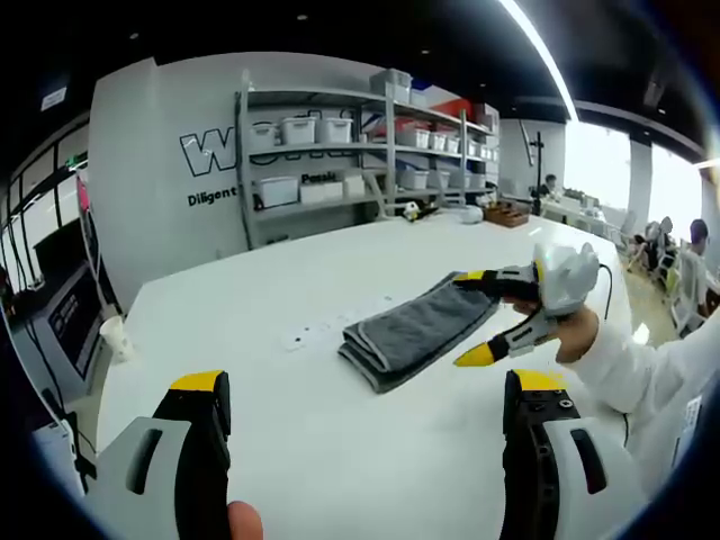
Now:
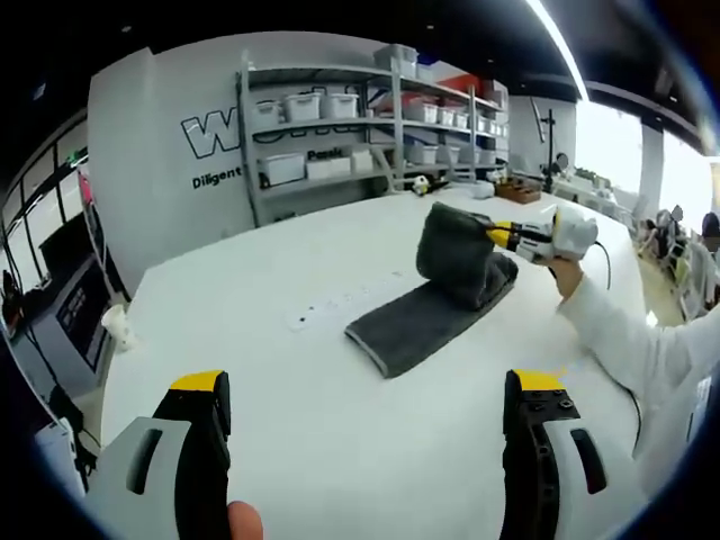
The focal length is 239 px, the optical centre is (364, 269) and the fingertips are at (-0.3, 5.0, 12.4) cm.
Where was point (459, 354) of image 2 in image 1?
[449, 370]
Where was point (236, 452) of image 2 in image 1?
[236, 454]
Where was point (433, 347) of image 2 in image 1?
[424, 363]
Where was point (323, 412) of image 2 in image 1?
[318, 423]
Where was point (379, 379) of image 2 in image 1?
[371, 394]
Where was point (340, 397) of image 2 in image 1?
[334, 410]
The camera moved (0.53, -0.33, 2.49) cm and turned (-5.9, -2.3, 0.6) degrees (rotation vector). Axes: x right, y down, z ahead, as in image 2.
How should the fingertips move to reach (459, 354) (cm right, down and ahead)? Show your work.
Same point in image 1: (449, 370)
Lens distortion: too large to triangulate
Estimated depth ≈ 31.6 cm
Right of the camera ≈ 14.0 cm
Down from the camera ≈ 12.5 cm
From the fingertips = (right, down, depth) - fingertips = (14.0, 12.5, 31.6) - (-0.3, 5.0, 12.4) = (14.3, 7.5, 19.2) cm
Is that point where the fingertips would close? no
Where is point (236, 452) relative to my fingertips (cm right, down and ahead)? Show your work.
Same point in image 1: (236, 454)
Lens distortion: too large to triangulate
Estimated depth ≈ 19.1 cm
Right of the camera ≈ -15.2 cm
Down from the camera ≈ 21.9 cm
From the fingertips = (right, down, depth) - fingertips = (-15.2, 21.9, 19.1) - (-0.3, 5.0, 12.4) = (-14.9, 16.9, 6.7) cm
Is that point where the fingertips would close? no
